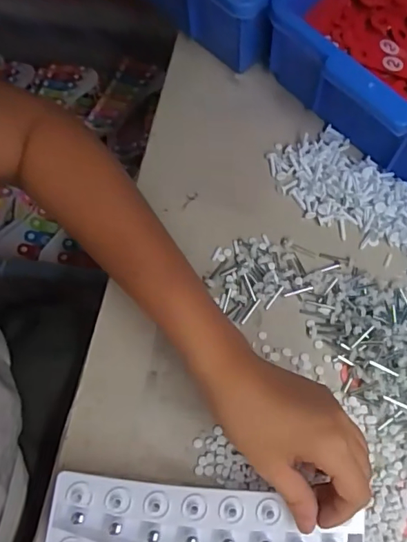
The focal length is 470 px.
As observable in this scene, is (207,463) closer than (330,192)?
Yes

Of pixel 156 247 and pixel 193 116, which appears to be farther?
pixel 193 116

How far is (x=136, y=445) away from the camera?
0.39 meters

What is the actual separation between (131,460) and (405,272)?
29.3cm

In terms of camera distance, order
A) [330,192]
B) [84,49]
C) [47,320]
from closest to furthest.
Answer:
[330,192] < [47,320] < [84,49]

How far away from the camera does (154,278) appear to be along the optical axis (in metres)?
0.35

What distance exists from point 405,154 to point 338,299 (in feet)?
0.48

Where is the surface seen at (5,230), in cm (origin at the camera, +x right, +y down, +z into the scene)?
(-36.1, -7.3, 94.7)

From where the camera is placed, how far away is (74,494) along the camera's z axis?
34.7 centimetres

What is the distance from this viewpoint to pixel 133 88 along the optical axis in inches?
41.32

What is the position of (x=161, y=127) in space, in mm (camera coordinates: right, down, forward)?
(-37, -140, 477)

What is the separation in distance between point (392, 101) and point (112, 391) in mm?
338

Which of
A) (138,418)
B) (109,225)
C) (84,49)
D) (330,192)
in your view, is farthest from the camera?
(84,49)

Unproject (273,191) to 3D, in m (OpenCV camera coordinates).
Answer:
(0.072, -0.078, 0.459)

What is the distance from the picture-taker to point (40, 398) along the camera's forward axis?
462mm

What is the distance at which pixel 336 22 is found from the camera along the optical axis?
17.39 inches

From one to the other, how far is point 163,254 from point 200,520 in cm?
19.7

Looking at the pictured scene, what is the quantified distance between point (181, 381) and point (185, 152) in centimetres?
22.1

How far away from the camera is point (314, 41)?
1.303ft

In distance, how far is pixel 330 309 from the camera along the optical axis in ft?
1.36

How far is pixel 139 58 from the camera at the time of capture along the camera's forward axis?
1046mm

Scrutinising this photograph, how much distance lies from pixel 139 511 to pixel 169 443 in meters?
0.06

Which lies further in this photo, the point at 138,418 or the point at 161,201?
the point at 161,201
